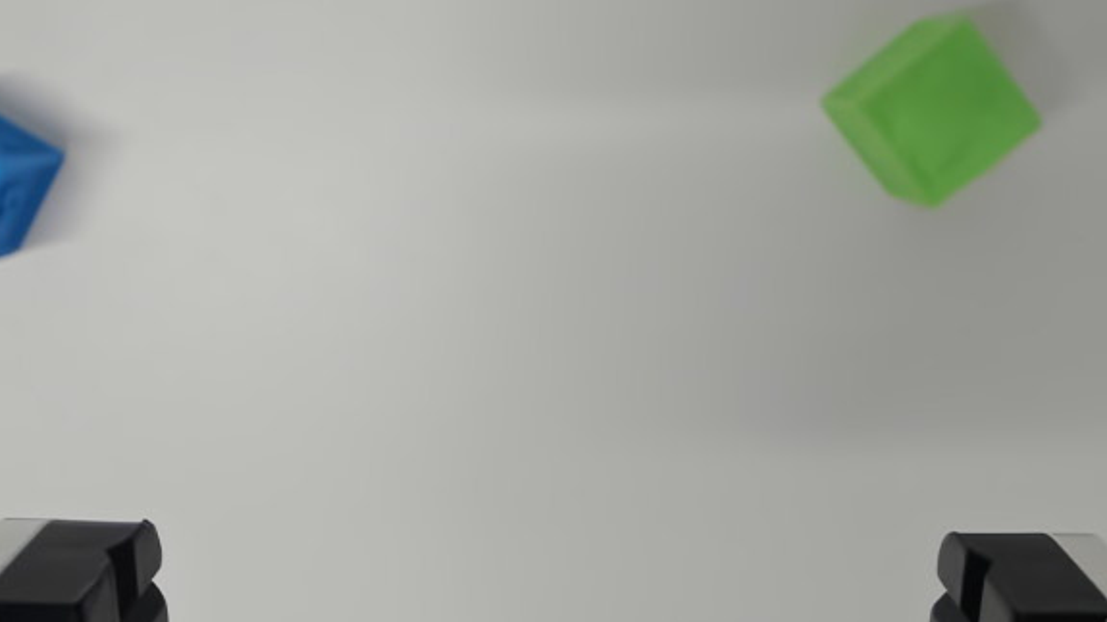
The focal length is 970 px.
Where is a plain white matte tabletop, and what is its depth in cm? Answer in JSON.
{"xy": [516, 370], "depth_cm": 46.1}
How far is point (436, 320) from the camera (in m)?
0.46
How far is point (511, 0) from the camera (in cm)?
42.5
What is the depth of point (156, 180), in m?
0.44
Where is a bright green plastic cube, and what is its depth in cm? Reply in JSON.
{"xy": [932, 108], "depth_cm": 38.7}
